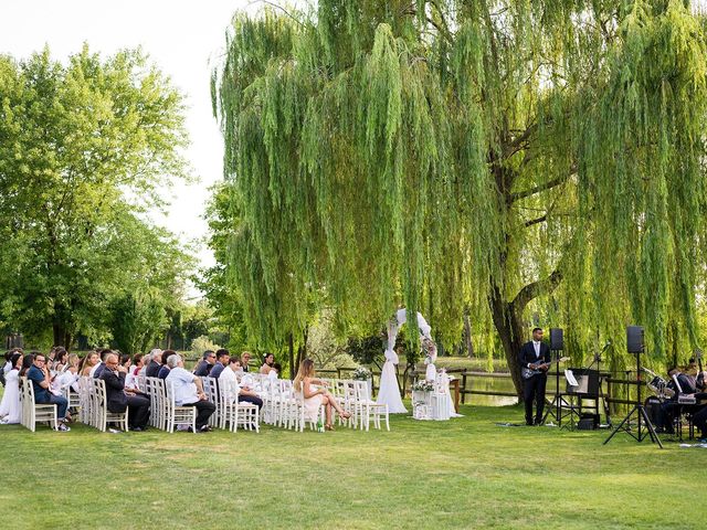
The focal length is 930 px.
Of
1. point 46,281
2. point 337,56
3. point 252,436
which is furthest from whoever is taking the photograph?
point 46,281

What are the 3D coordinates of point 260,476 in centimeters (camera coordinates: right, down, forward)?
(-93, 212, 934)

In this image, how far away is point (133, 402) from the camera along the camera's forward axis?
14.1m

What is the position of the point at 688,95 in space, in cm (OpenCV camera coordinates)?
(494, -250, 1375)

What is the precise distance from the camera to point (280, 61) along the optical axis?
52.5 ft

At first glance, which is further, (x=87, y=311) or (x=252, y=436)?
(x=87, y=311)

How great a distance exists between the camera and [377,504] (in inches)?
307

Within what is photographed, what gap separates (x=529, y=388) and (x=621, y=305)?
2.14 m

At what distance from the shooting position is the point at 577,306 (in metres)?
17.2

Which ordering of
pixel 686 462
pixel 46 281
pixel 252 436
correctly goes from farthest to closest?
pixel 46 281, pixel 252 436, pixel 686 462

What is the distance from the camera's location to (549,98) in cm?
1642

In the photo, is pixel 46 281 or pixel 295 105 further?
pixel 46 281

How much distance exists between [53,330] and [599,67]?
23.9 metres

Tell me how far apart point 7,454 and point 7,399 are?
4.92 meters

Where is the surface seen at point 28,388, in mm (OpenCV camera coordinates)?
(-5001, 1893, 14344)

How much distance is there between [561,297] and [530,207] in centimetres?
187

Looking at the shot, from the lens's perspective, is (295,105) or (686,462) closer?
(686,462)

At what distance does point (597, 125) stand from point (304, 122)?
4582mm

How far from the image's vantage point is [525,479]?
9180mm

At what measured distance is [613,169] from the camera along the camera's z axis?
565 inches

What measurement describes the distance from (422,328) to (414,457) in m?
5.86

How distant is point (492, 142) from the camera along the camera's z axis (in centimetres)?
1565

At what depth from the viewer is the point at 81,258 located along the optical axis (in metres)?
31.4
